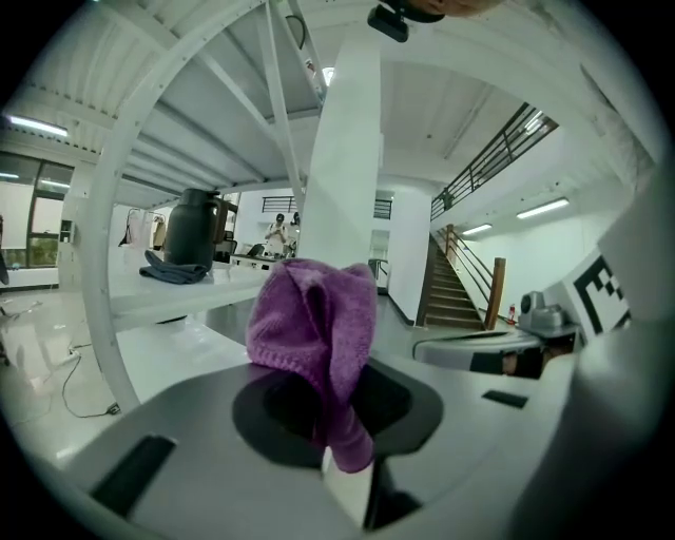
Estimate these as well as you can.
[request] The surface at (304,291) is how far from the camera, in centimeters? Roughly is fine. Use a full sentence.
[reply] The distance between the lens and the surface at (304,291) is 9 centimeters.
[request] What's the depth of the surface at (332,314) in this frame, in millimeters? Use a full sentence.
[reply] The estimated depth of the surface at (332,314) from the camera is 93 millimeters.
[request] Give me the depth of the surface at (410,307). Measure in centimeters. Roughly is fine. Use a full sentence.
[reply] From the viewpoint of this photo, the surface at (410,307) is 252 centimeters away.
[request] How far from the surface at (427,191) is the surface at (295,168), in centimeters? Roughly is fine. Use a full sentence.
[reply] The 3D distance between the surface at (295,168) and the surface at (427,191) comes to 627 centimeters.
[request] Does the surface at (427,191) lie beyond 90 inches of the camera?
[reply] yes
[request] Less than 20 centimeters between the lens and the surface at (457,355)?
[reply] yes
